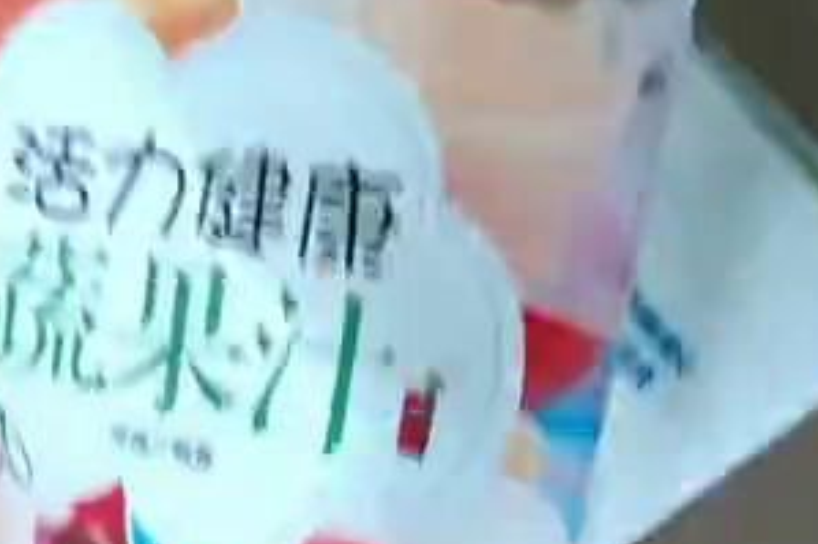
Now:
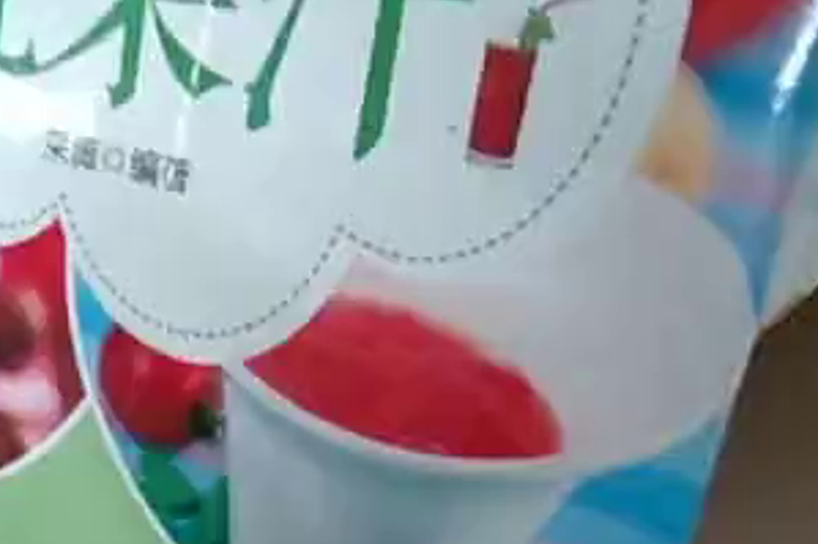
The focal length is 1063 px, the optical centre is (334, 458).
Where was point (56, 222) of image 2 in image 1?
[118, 485]
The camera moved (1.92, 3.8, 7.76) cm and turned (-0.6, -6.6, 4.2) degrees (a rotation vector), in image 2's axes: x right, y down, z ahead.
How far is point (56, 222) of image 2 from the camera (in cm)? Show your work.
Match in image 1: (118, 485)
Lens distortion: small
Corrected for the turn = (118, 485) rotated by (0.6, 6.6, -4.2) degrees = (245, 485)
Parallax in y = 485 - 222 = 263 px
Pixels from centre = 485 - 458 = 27 px
Depth = (focal length × move down - pixels from centre × move ahead) / parallax = (1063 × 3.8 - 27 × 7.76) / 263 = (4039.4 - 209.52) / 263 = 3829.88 / 263 = 14.6 cm
